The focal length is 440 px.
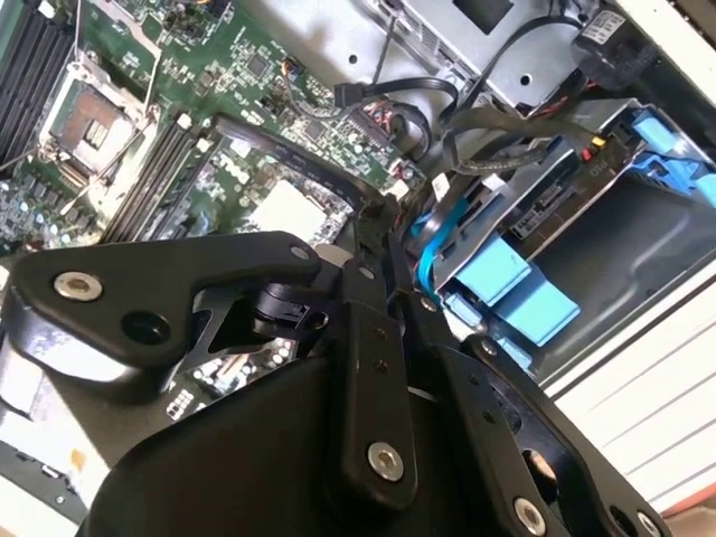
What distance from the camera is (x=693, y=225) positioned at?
7.94 inches

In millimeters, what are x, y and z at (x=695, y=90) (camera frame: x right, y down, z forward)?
(122, -64, 158)

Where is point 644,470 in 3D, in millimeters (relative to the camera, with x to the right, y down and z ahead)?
(268, 189, 408)

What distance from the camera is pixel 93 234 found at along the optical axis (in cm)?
37.2

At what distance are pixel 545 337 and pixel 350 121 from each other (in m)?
0.197

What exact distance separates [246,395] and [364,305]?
35 millimetres

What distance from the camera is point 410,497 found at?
0.061 m

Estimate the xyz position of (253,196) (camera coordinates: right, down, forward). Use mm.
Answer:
(-80, -55, 345)

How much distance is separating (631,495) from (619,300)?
0.146 metres

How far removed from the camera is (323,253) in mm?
125

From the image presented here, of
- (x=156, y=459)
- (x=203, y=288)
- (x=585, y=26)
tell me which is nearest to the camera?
(x=156, y=459)

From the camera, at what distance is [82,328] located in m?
0.063

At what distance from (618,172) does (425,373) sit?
0.452ft

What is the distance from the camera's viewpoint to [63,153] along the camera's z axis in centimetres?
35.3

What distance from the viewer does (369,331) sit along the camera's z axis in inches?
3.57

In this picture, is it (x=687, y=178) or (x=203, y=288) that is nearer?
(x=203, y=288)

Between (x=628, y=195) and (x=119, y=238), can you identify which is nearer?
(x=628, y=195)

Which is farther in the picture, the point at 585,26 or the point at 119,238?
the point at 119,238

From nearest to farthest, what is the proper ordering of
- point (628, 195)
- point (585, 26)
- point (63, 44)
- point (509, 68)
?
point (585, 26)
point (509, 68)
point (628, 195)
point (63, 44)

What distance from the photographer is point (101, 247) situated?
0.078 meters

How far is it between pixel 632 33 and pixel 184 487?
211 millimetres

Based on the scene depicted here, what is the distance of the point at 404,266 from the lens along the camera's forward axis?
0.462 feet

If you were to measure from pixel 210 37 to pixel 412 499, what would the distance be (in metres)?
0.335
